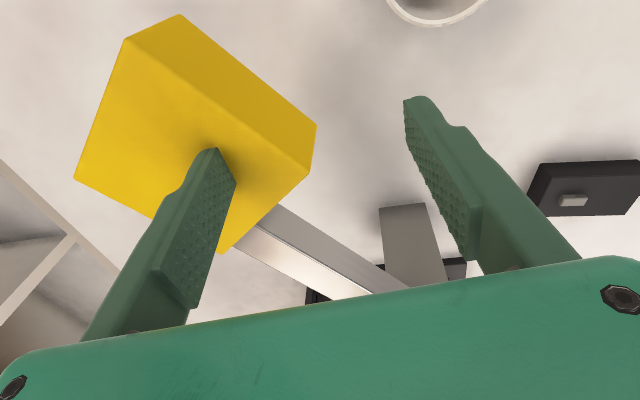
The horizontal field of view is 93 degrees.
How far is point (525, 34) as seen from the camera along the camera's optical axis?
263 mm

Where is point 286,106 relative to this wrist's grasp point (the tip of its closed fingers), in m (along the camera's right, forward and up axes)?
(-0.015, 0.025, 0.024)

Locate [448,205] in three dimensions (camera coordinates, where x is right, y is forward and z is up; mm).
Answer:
(39, 93, -2)

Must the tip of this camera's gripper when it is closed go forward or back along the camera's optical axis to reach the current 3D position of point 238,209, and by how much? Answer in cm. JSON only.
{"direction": "forward", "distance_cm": 2.2}

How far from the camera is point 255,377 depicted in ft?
0.142

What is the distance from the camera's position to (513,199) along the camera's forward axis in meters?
0.072

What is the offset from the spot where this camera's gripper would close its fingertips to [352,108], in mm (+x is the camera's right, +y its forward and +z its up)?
(37, 174, 68)

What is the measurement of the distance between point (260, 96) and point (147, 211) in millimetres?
91

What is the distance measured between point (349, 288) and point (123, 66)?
0.187 meters

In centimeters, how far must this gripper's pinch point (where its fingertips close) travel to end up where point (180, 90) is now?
5.9

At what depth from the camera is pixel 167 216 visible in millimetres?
104

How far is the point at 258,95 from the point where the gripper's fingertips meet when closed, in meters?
0.039

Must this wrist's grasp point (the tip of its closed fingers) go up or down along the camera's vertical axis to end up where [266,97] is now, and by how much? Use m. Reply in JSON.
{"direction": "up", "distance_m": 0.026}

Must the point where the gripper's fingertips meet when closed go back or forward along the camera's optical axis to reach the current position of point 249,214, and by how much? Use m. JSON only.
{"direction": "forward", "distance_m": 0.024}

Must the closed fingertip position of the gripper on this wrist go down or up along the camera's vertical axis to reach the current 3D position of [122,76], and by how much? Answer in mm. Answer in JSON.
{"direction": "up", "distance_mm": 22}

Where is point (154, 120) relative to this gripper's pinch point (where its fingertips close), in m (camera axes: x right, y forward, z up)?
(-0.069, -0.010, 0.007)

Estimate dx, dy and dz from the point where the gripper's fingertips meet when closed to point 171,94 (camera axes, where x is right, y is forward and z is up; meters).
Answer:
(-0.058, -0.018, 0.016)

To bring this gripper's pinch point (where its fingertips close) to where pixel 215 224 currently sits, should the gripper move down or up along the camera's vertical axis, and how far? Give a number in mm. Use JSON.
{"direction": "down", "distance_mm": 37}

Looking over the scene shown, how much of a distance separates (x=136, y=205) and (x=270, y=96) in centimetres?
9.6

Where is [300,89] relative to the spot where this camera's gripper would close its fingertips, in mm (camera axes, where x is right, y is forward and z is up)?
(-16, 164, 84)
